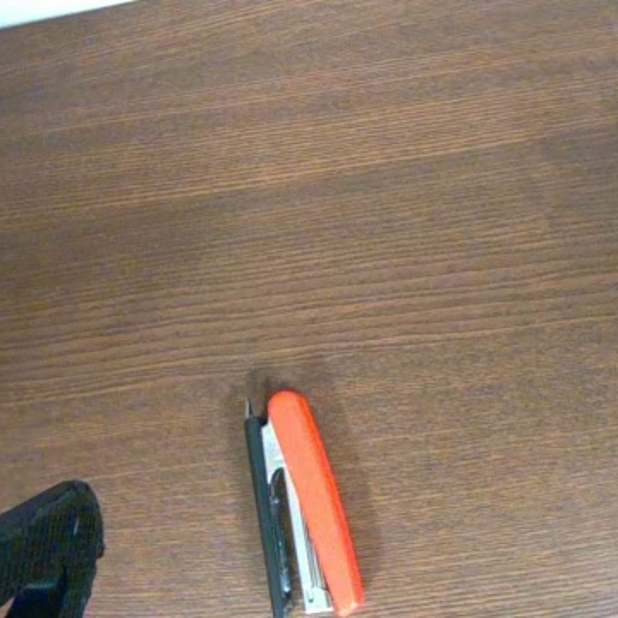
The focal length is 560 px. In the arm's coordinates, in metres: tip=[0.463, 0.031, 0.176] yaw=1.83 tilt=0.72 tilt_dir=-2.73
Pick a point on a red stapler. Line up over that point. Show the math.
Red stapler: pixel (311, 517)
Spot straight below the gripper: (426, 472)
Error right in the picture ≈ -0.052 m
Error up in the picture ≈ -0.020 m
Picture right, in the arm's axes = (cos(yaw), sin(yaw)) = (cos(1.83), sin(1.83)) = (-0.256, 0.967)
Picture up, in the arm's axes = (-sin(yaw), cos(yaw)) = (-0.967, -0.256)
Move = error right × picture right + error up × picture up = -0.052 × (-0.256, 0.967) + (-0.020) × (-0.967, -0.256) = (0.033, -0.045) m
New position = tip + move = (0.463, 0.031) + (0.033, -0.045) = (0.496, -0.014) m
Length of the move = √(0.033² + (-0.045)²) = 0.056 m
Already lined up (within 0.02 m)? 0.056 ≥ 0.02, so no
